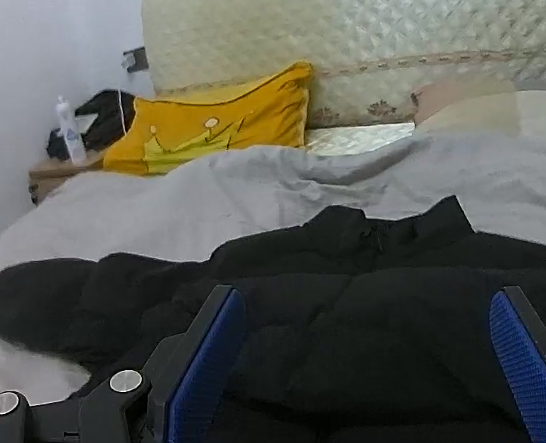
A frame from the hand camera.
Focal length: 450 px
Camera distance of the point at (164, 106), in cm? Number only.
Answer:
131.6
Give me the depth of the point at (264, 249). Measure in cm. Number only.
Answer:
58.7
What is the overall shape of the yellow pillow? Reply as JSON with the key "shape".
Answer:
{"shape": "rectangular"}
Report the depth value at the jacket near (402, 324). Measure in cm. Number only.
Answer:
33.1
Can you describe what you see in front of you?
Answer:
A black garment is spread out on a bed with a grey cover, with a yellow pillow and a padded cream headboard behind it and blue-padded gripper fingers in the foreground.
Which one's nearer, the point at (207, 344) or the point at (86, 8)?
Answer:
point at (207, 344)
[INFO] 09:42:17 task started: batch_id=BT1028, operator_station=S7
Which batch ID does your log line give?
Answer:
BT1028
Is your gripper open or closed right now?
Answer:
It's open.
